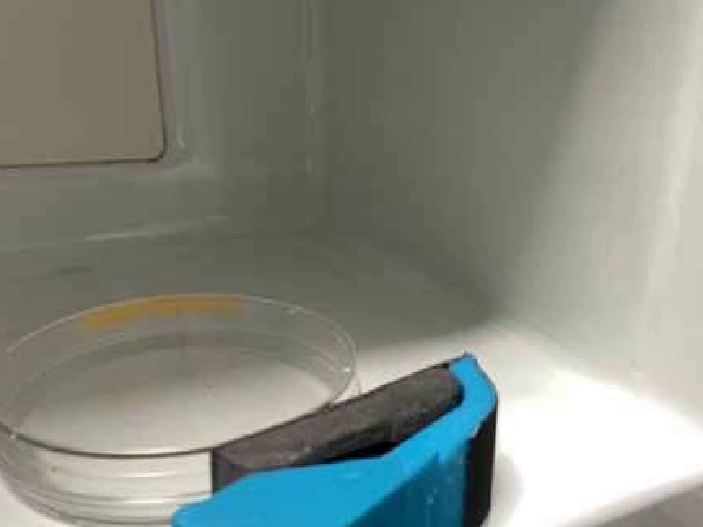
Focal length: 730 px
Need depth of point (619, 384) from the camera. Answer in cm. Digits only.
21.0

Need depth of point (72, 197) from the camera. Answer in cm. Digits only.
34.8

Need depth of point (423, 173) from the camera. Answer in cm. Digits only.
29.7

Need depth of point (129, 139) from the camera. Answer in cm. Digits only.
35.2

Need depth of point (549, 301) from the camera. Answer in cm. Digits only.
23.5

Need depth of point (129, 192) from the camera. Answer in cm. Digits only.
35.8

